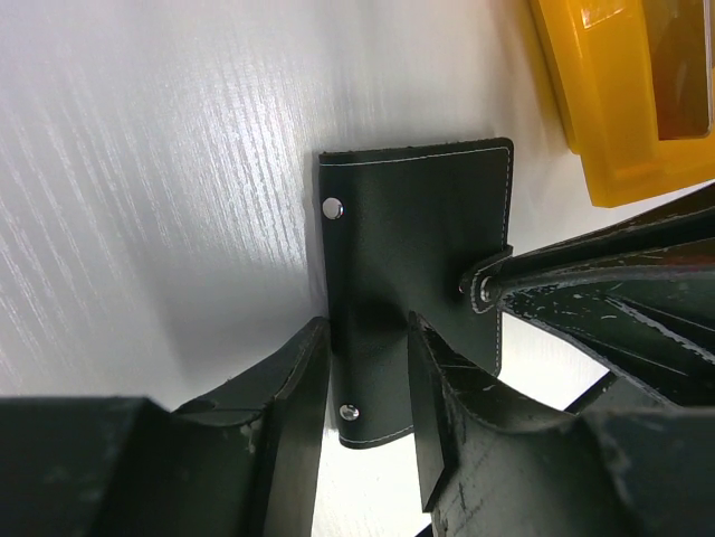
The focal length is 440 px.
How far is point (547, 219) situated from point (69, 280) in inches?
7.90

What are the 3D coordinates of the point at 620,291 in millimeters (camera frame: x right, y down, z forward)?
(80, 7, 135)

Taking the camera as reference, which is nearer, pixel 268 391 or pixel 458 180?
pixel 268 391

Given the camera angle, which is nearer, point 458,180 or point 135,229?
point 135,229

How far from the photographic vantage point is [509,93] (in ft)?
0.590

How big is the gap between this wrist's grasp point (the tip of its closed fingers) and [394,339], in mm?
14

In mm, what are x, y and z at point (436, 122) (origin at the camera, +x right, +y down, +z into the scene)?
(27, -54, 160)

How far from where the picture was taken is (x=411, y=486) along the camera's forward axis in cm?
20.5

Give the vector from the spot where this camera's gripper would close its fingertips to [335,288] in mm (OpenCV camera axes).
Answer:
(-10, -13, -6)

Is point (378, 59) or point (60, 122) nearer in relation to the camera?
point (60, 122)

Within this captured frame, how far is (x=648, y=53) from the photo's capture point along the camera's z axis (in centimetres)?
15.2

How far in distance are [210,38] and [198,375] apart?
0.093 m

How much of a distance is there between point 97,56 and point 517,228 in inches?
6.83

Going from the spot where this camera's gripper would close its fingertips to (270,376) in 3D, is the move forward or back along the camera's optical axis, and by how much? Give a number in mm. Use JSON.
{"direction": "back", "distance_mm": 59}

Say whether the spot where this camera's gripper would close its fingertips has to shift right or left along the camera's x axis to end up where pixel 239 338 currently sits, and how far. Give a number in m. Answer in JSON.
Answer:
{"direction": "left", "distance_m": 0.039}

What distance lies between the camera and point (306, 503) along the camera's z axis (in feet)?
0.313

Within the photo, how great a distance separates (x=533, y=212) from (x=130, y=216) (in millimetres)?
173

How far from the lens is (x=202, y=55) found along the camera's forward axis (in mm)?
110

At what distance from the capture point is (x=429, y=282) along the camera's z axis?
15.8cm

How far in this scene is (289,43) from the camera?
12.2 centimetres

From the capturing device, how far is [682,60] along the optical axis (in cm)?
15.6

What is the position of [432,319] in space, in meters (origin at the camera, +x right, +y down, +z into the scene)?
(0.026, 0.019, 0.165)

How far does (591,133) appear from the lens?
0.170 meters

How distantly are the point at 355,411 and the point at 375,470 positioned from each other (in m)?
0.046

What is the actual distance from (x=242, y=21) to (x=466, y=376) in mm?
105

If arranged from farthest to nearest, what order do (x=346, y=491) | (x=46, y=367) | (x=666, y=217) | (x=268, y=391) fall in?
1. (x=346, y=491)
2. (x=666, y=217)
3. (x=46, y=367)
4. (x=268, y=391)

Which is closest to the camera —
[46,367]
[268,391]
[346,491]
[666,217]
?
[268,391]
